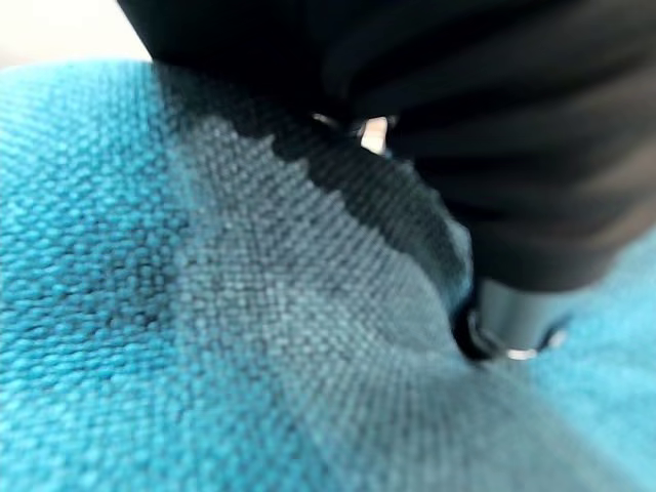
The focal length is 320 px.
How far do you reckon pixel (507, 296) is from pixel (227, 297), in cm? Number only.
6.6
farther from camera: pixel (549, 365) or pixel (538, 259)?
pixel (549, 365)
Find the depth of pixel (507, 296). In cm, please. Number only.
7.8
Please give distance of pixel (538, 259) from pixel (145, 387). In cm, please. Number only.
8.0
Tell me if pixel (227, 297) is beyond 17 centimeters from the camera.
Nope.
